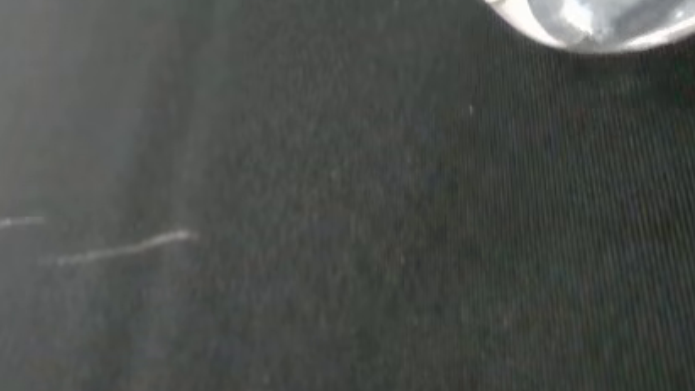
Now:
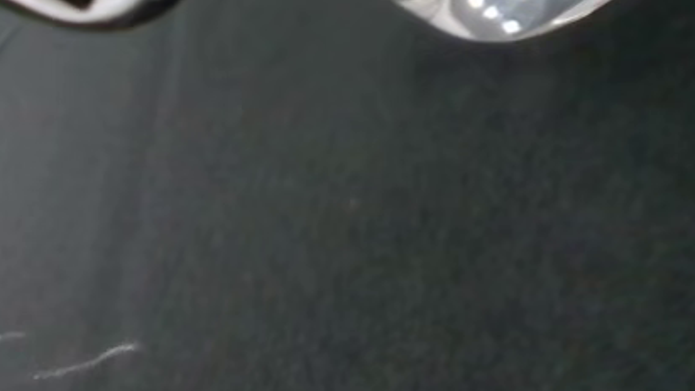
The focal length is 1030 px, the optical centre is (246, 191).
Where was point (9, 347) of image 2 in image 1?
[25, 232]
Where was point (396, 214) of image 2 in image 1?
[524, 118]
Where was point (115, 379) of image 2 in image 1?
[166, 266]
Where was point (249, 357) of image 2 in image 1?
[337, 249]
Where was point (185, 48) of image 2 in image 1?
out of view
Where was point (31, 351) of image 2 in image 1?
[54, 236]
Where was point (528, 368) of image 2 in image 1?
[690, 265]
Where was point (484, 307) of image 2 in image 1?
[636, 208]
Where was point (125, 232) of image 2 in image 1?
[175, 126]
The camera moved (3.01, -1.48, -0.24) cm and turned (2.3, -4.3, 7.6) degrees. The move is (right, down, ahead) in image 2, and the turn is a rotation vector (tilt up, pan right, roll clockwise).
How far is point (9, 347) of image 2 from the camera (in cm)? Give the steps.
Same point in image 1: (25, 232)
Lens distortion: small
With the camera's turn undone = (25, 232) rotated by (-2.3, 4.3, -7.6) degrees = (114, 296)
Parallax in x = 114 - 9 = 105 px
Pixels from centre = 114 - 246 = -132 px
Depth = (focal length · move right - pixels from centre · move ahead) / parallax = (1030 · 3.01 - (-132) · (-0.24)) / 105 = (3100.3 - 31.68) / 105 = 3068.62 / 105 = 29.2 cm
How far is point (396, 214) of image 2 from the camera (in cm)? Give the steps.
Same point in image 1: (524, 118)
Lens distortion: small
With the camera's turn undone = (524, 118) rotated by (-2.3, 4.3, -7.6) degrees = (598, 116)
Parallax in x = 598 - 396 = 202 px
Pixels from centre = 598 - 246 = 352 px
Depth = (focal length · move right - pixels from centre · move ahead) / parallax = (1030 · 3.01 - 352 · (-0.24)) / 202 = (3100.3 - (-84.48)) / 202 = 3184.78 / 202 = 15.8 cm
